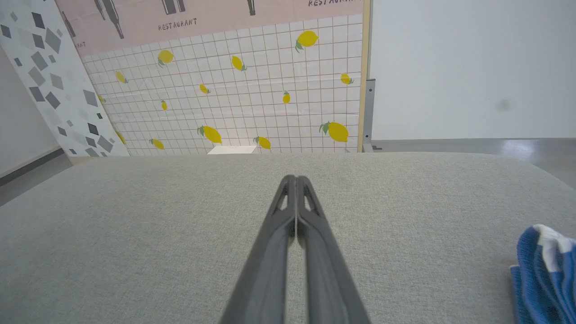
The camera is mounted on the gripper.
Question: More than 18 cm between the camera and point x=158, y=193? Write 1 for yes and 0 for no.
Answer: 1

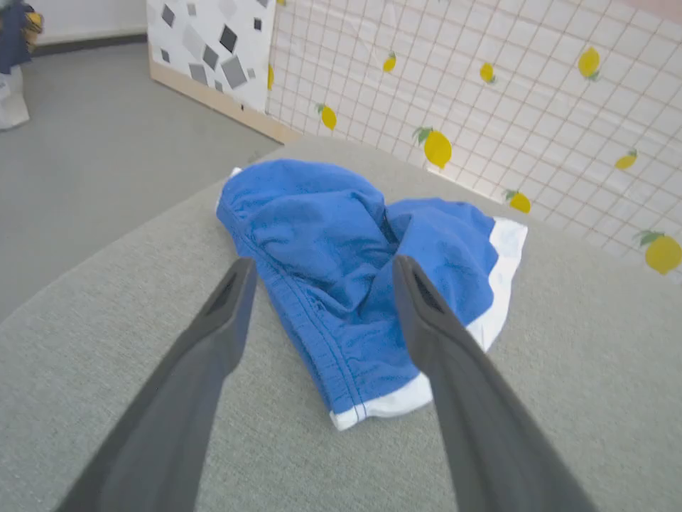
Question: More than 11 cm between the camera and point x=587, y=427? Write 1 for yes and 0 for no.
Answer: 1

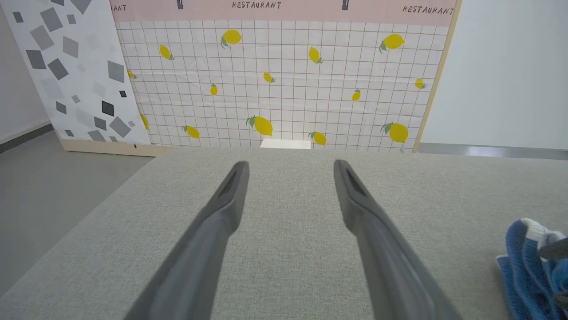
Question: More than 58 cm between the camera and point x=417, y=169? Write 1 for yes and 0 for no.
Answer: 0

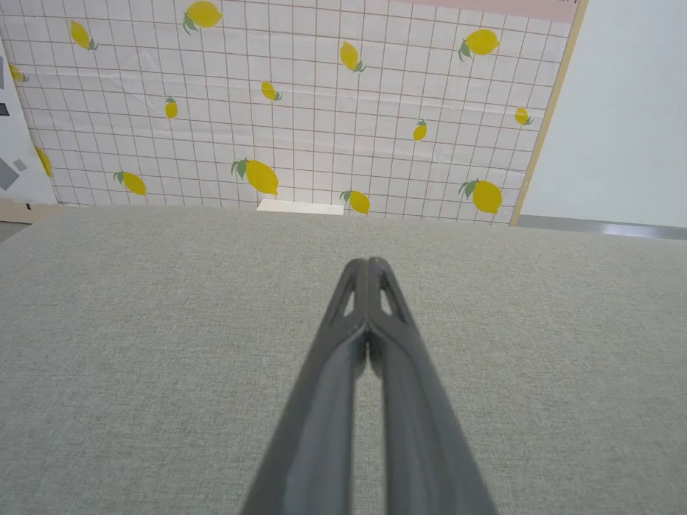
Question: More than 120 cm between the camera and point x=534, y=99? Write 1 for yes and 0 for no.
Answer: 0

